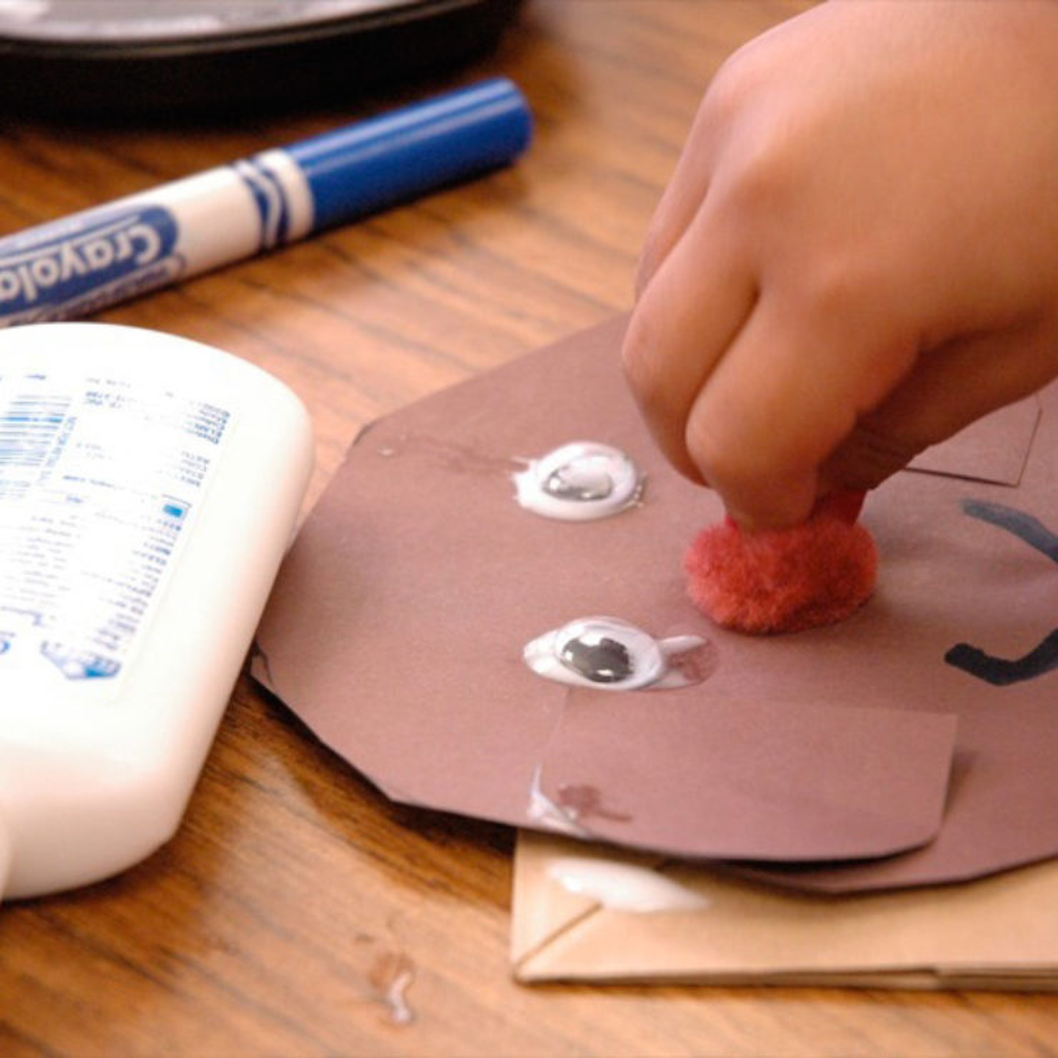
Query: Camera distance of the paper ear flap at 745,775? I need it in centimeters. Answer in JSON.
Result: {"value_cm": 33.7}
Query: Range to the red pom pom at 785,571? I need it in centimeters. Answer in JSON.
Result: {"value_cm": 36.3}
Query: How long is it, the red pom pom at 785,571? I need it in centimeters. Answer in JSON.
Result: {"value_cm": 2.6}
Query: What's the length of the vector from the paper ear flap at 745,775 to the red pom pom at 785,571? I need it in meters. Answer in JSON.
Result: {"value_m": 0.037}
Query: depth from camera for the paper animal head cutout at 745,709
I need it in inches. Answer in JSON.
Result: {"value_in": 13.7}
